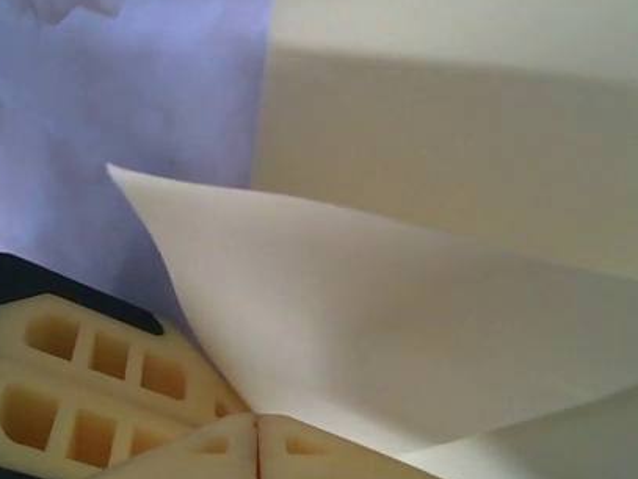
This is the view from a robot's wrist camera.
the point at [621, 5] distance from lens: 0.08 m
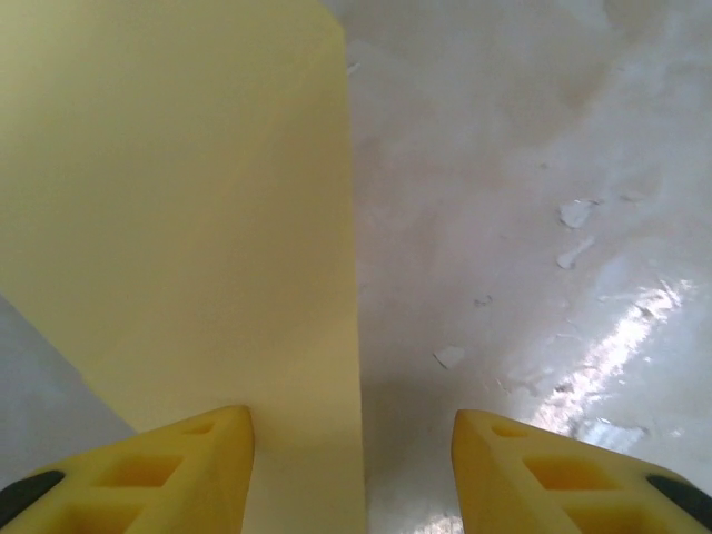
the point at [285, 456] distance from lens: 0.11 m
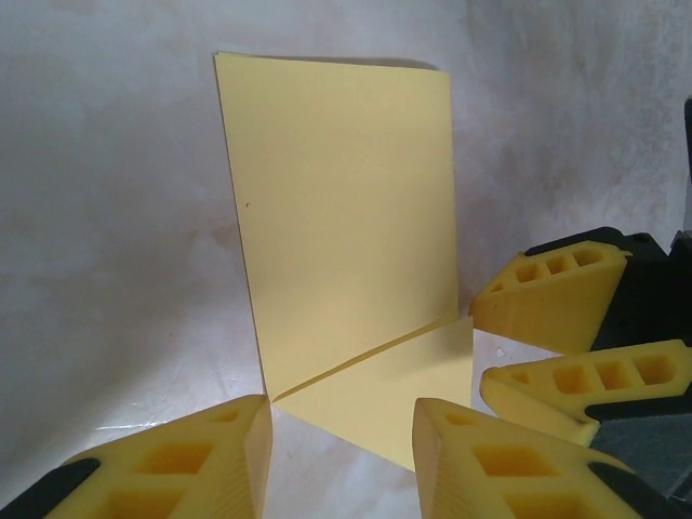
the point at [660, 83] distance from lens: 0.40 m
